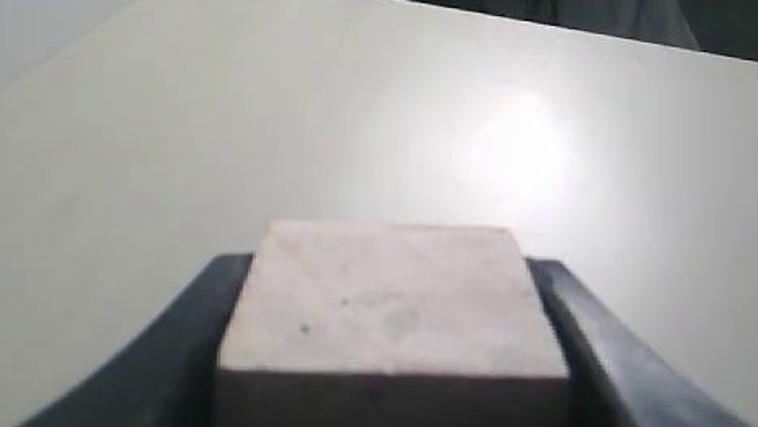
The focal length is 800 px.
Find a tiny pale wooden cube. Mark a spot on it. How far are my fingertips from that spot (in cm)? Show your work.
Where the fingertips would meet: at (397, 316), depth: about 12.0 cm
Tiny pale wooden cube: at (392, 374), depth: about 8.3 cm
Forward = object depth - fingertip depth = 8.3 - 12.0 = -3.7 cm
Right of the fingertips: about -0.1 cm
Down from the fingertips: about -0.4 cm
Total distance = sqrt(forward^2 + right^2 + down^2) = sqrt((-3.7)^2 + (-0.1)^2 + (-0.4)^2) = 3.7 cm
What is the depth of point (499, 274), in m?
0.107
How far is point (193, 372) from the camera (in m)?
0.084
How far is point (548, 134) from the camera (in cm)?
71.0
